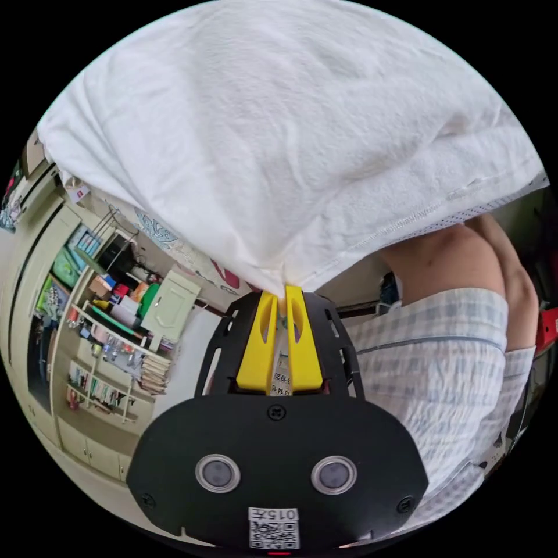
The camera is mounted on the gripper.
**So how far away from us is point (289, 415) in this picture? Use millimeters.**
roughly 45 mm

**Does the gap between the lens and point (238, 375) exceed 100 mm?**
no

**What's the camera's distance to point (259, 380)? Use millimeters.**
roughly 62 mm

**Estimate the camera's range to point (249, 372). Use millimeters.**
roughly 65 mm

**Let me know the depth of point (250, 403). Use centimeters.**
roughly 4.8 cm

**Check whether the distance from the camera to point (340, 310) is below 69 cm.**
no

